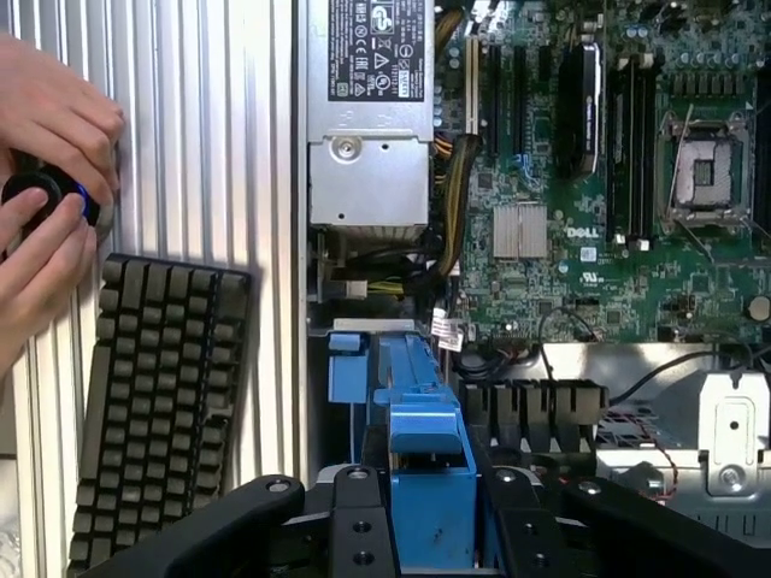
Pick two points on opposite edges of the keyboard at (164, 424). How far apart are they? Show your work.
True size ≈ 12.0 cm
Opposite edges: (86, 415), (228, 432)
Size in the image = √((228 − 86)² + (432 − 415)²) = 143 px
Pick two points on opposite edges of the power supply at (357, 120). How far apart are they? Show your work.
True size ≈ 6.6 cm
Opposite edges: (306, 120), (433, 120)
Size in the image = 433 − 306 = 127 px
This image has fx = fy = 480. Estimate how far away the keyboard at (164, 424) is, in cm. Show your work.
Depth = focal length × true size / size in the image = 480 × 12.0 / 143 = 40.3 cm
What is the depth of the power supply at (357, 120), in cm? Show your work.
Depth = focal length × true size / size in the image = 480 × 6.6 / 127 = 24.9 cm
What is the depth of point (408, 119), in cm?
24.8
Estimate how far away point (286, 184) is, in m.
0.419
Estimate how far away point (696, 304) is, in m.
0.398
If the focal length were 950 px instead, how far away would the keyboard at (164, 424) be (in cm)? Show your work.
Depth = focal length × true size / size in the image = 950 × 12.0 / 143 = 79.7 cm
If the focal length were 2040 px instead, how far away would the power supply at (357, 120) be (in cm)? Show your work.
Depth = focal length × true size / size in the image = 2040 × 6.6 / 127 = 106.0 cm
